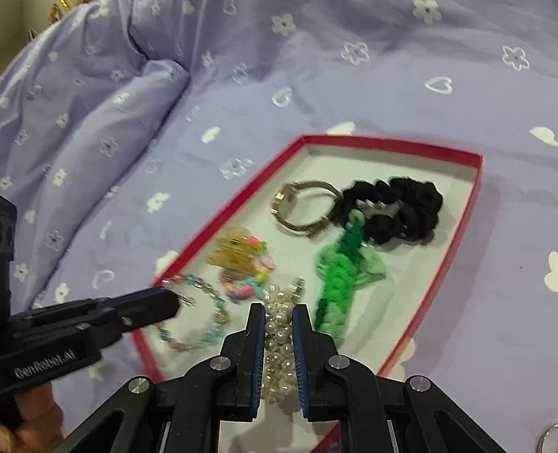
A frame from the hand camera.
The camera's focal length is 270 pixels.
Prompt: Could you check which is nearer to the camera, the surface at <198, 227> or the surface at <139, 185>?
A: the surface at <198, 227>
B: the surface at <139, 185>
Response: A

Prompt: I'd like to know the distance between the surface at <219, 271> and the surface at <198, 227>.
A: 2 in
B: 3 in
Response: B

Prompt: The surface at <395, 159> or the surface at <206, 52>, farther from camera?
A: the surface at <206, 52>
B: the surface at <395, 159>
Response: A

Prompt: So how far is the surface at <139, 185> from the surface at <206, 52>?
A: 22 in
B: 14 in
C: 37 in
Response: B

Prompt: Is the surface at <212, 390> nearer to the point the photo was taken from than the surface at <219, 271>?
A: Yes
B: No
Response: A

